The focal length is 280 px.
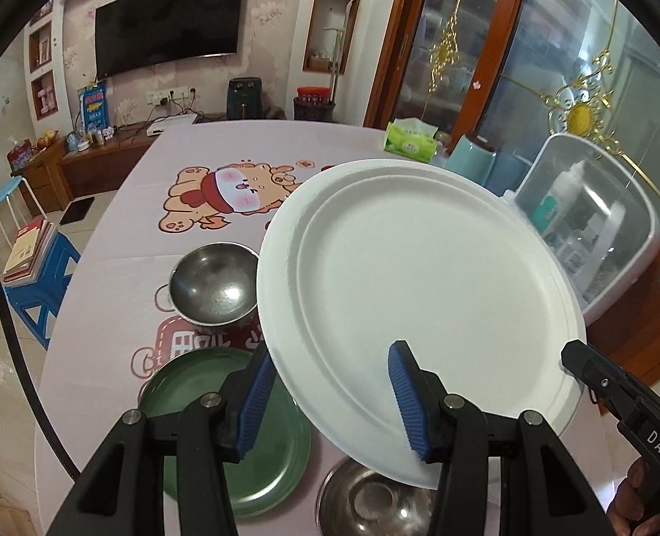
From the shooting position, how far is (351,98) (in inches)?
65.04

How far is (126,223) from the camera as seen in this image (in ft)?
1.251

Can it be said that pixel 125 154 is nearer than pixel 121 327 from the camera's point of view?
No

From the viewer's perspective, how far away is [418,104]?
112.5cm

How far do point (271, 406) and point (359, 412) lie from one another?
0.178 metres

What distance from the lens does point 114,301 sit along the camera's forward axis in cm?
28.8

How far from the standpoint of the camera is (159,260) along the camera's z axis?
344mm

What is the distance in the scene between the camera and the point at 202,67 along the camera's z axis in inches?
54.56

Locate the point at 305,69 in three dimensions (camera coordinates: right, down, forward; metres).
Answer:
(-0.160, -1.311, 1.488)

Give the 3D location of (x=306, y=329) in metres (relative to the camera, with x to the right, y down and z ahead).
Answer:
(-0.010, 0.026, 0.118)

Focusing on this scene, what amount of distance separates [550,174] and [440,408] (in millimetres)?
476

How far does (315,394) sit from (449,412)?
0.165ft

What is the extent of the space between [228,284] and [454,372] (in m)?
0.250

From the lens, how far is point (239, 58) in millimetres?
1405

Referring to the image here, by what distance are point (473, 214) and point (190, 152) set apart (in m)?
0.608

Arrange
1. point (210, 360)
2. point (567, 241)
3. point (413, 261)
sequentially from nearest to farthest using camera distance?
point (413, 261)
point (210, 360)
point (567, 241)

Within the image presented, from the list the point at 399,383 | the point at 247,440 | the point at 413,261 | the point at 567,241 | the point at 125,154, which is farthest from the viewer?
the point at 125,154

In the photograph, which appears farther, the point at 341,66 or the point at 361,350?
the point at 341,66

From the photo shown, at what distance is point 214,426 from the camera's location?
2.59 inches

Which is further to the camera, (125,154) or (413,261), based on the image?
(125,154)

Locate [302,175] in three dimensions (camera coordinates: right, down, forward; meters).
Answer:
(-0.056, -0.184, 0.531)

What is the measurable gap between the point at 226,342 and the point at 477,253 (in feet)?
0.871

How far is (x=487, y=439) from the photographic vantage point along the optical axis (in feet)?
0.180
